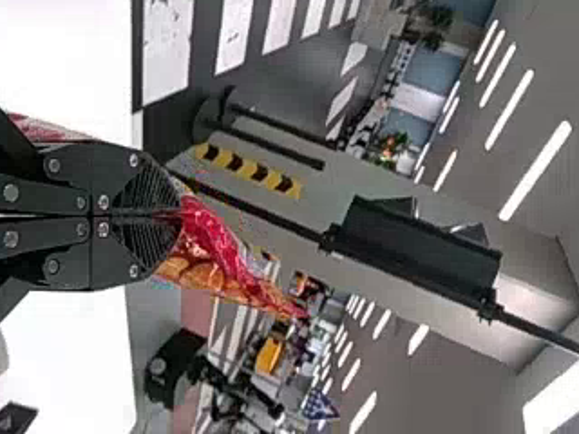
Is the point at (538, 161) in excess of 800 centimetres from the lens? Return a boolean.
false

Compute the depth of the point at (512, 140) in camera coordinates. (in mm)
4970 millimetres

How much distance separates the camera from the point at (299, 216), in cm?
277.5 centimetres

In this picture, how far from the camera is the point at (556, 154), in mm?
3543 millimetres

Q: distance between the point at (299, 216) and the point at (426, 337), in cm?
359.7 centimetres

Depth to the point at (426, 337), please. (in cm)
537.7 centimetres

